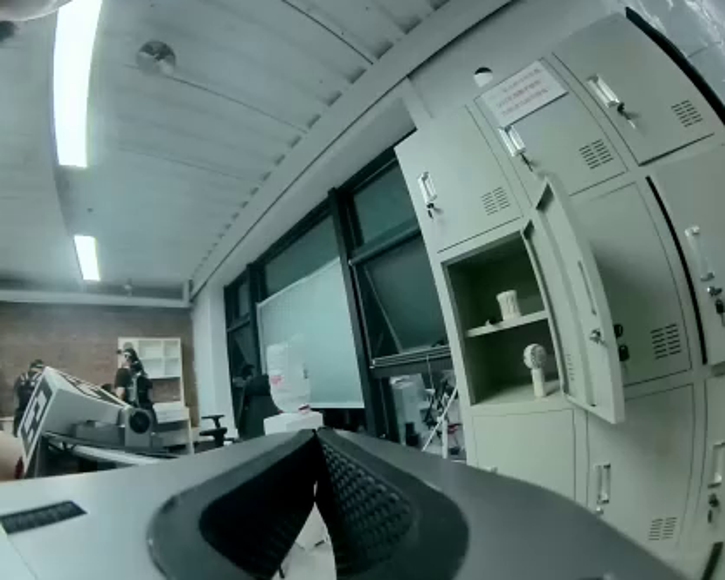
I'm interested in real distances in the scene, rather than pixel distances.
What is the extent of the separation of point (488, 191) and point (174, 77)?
180.0cm

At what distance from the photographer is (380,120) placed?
65.26 inches

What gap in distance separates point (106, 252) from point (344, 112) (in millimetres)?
3151

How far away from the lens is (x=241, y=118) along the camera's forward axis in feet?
5.16

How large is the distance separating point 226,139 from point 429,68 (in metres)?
1.51

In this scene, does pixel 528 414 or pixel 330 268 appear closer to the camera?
pixel 528 414

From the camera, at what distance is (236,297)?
3.45 metres

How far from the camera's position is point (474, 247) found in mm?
723

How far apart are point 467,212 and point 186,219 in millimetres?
2770

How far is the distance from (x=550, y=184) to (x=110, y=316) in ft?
15.79

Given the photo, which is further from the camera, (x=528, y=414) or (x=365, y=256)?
(x=365, y=256)

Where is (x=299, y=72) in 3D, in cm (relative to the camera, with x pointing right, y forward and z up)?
(-36.0, 139.2, 142.4)

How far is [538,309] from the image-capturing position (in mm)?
933

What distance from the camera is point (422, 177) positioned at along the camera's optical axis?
0.84 meters

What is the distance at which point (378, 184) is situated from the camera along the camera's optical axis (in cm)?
210.2

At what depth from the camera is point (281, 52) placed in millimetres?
1225

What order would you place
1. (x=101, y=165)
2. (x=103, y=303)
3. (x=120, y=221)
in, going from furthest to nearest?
(x=103, y=303) → (x=120, y=221) → (x=101, y=165)

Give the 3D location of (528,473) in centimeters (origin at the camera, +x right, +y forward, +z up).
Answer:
(44.2, 55.0, -45.9)

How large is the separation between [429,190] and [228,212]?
2.42 m

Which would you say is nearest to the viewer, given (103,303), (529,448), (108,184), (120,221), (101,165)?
(529,448)

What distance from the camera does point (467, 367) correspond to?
718 millimetres

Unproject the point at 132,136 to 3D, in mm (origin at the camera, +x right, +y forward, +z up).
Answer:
(-1591, 1285, 1134)

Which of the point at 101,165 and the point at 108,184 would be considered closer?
the point at 101,165
